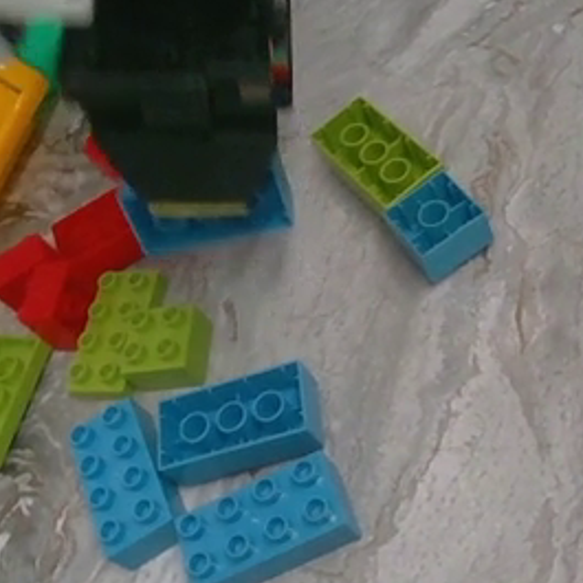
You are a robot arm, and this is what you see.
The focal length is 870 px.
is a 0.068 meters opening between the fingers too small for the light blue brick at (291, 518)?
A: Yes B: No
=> B
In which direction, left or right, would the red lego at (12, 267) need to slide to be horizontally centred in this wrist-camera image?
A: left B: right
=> B
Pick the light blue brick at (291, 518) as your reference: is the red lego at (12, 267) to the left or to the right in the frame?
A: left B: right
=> A
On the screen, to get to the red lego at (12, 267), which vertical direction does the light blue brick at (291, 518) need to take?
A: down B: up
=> B
